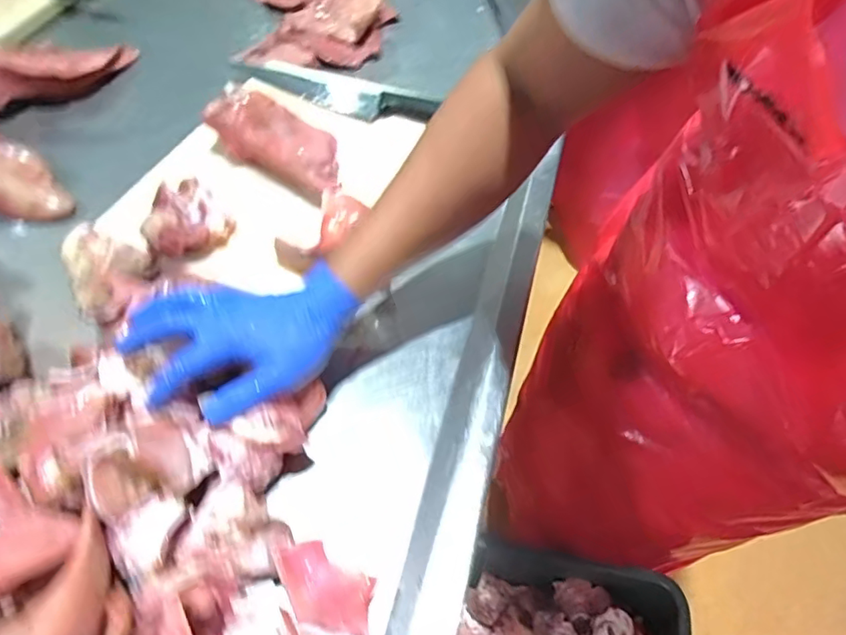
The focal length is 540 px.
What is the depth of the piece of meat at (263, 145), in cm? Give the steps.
Edge pixels: (207, 107), (338, 183)
Real size ≈ 17.2 cm
Size in pixels = √((338 − 207)² + (183 − 107)²) = 151 px
Distance from the camera = focal length × real size ÷ size in pixels = 540 × 17.2 ÷ 151 = 61.5 cm
